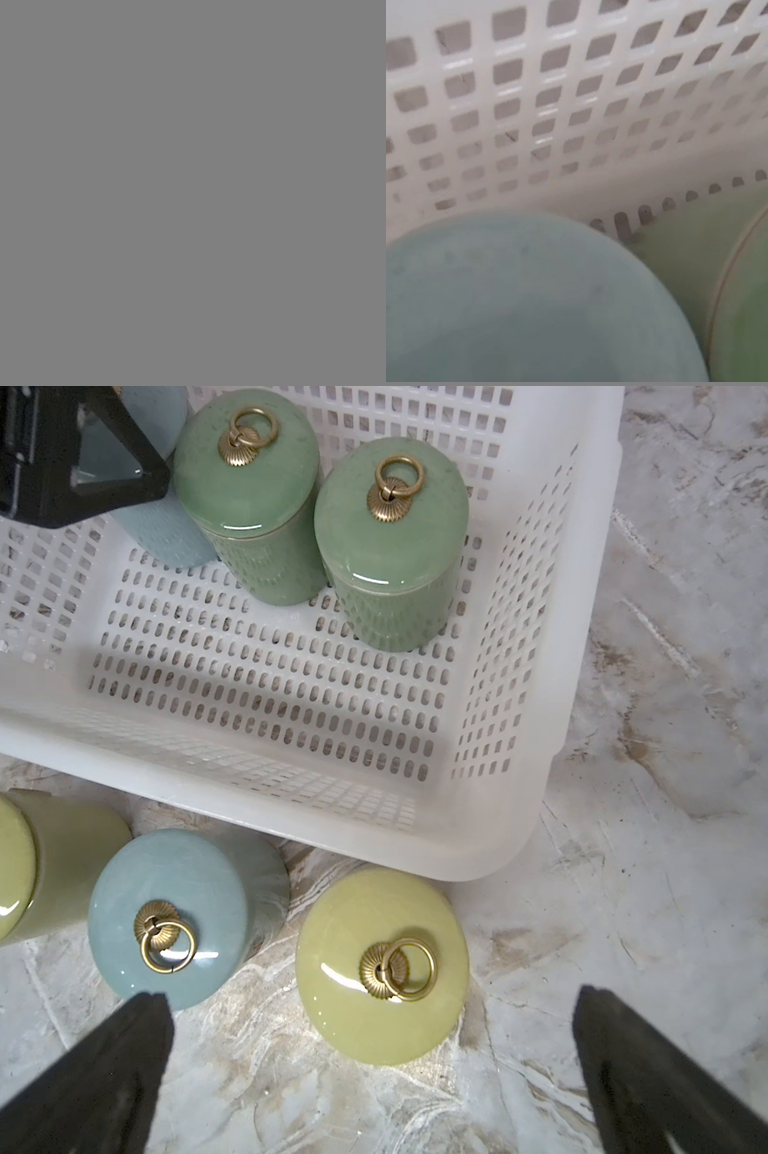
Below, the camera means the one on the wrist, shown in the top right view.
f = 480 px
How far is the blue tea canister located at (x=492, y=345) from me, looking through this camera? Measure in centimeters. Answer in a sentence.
Measured from the camera, the blue tea canister located at (x=492, y=345) is 7.2 cm away.

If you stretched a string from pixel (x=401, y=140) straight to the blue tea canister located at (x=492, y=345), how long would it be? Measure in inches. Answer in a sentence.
Pixel (x=401, y=140) and the blue tea canister located at (x=492, y=345) sit about 2.2 in from each other.

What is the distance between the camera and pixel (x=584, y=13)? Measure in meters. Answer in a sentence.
In camera coordinates, pixel (x=584, y=13) has a depth of 0.094 m.

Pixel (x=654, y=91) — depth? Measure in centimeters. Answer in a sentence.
The depth of pixel (x=654, y=91) is 13.3 cm.

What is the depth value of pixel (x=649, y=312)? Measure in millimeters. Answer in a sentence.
From the viewpoint of this photo, pixel (x=649, y=312) is 83 mm away.

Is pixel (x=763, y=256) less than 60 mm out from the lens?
No.

